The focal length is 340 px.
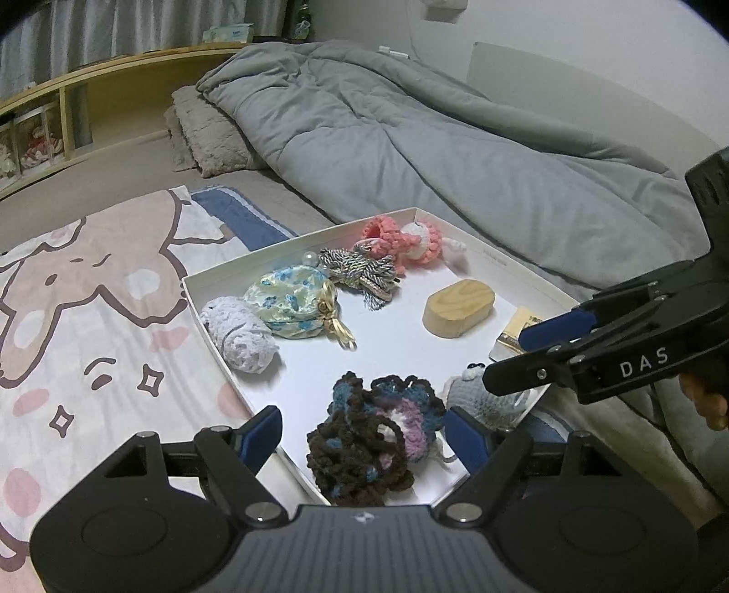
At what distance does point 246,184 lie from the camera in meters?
0.617

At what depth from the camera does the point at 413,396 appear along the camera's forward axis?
0.620 feet

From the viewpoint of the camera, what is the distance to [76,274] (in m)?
0.323

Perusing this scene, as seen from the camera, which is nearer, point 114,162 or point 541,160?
point 541,160

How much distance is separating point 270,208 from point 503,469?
555mm

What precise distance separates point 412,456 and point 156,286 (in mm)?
323

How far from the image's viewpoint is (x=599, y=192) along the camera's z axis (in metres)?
0.379

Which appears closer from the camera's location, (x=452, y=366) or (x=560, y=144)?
(x=452, y=366)

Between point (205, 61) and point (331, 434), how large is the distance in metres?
1.412

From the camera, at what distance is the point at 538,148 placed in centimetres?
56.6

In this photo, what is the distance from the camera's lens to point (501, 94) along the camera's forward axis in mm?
702

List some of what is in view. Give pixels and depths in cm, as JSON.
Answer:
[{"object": "floral pouch", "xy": [292, 303], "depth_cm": 29.2}, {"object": "pink crochet toy", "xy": [403, 237], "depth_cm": 36.4}, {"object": "grey duvet", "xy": [433, 136], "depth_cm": 46.3}, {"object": "wooden oval block", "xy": [457, 308], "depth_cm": 31.7}, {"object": "white knitted roll", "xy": [239, 335], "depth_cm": 23.9}, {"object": "cartoon-print blanket", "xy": [91, 295], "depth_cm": 30.0}]

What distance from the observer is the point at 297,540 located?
0.170 ft

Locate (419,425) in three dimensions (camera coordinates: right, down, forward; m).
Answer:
(0.032, 0.053, 0.186)

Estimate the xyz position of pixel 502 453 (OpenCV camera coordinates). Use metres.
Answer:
(0.038, 0.033, 0.083)

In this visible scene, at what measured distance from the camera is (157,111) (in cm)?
88.6

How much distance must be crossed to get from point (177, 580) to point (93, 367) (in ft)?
0.986

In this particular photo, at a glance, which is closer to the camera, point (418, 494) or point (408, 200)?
point (418, 494)
